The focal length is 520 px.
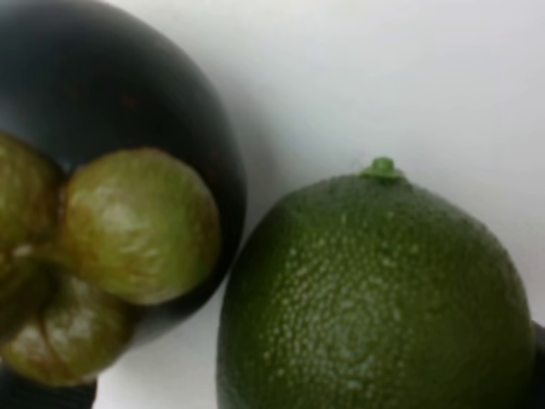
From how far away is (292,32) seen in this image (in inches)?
4.67

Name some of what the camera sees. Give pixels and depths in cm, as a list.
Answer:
- green citrus (375, 290): 7.7 cm

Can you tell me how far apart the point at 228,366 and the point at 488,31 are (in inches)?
3.66

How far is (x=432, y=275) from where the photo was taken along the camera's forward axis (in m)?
0.077

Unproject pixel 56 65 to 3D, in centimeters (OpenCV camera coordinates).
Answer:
(-3.2, -2.1, 7.7)

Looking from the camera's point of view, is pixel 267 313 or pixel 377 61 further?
pixel 377 61

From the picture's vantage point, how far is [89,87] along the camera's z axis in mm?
78

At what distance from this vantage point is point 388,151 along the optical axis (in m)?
0.128

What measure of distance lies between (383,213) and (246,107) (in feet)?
0.175

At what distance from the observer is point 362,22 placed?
0.388ft

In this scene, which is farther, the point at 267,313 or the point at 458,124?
the point at 458,124

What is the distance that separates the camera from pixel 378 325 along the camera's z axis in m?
0.076

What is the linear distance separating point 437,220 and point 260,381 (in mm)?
39

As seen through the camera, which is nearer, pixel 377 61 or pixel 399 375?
pixel 399 375

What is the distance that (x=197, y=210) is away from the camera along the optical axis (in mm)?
75

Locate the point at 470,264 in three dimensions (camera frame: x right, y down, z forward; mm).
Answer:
(30, 9, 80)

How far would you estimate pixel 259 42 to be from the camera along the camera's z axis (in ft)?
0.391
